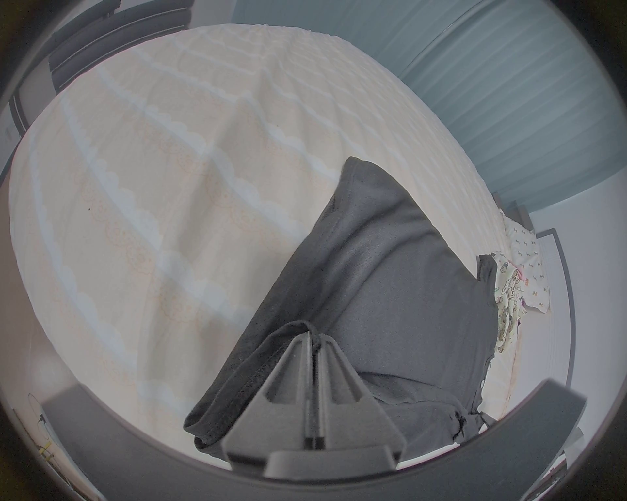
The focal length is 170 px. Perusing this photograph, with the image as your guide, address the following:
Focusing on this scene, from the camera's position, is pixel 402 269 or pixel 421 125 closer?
pixel 402 269

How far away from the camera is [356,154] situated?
19.6 cm

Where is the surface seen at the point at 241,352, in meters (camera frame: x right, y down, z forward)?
(-0.047, 0.066, 0.096)

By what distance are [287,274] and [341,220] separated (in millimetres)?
63

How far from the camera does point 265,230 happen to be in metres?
0.13

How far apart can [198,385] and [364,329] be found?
0.13 m

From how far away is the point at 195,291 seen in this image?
0.311ft

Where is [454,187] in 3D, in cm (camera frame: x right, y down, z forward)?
(37.2, -16.7, 35.1)

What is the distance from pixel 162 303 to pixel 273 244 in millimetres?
86

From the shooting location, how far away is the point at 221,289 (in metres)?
0.10

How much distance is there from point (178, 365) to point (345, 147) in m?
0.27

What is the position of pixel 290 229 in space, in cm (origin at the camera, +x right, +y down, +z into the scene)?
(-1.8, -1.7, 13.4)

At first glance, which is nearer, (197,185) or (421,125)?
(197,185)

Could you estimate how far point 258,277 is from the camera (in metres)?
0.12

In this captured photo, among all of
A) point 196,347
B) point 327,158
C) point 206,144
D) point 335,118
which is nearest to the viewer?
point 196,347

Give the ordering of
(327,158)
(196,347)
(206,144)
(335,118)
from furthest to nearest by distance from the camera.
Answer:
(335,118)
(327,158)
(206,144)
(196,347)

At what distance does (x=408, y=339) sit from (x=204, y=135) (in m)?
0.28

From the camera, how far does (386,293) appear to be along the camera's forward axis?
15.4 centimetres

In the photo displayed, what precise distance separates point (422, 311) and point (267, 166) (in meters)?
0.23

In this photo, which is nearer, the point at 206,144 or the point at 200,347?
the point at 200,347

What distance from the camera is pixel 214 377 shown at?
8.6cm

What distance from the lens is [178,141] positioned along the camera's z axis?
0.11m

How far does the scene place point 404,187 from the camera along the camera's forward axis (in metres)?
0.23
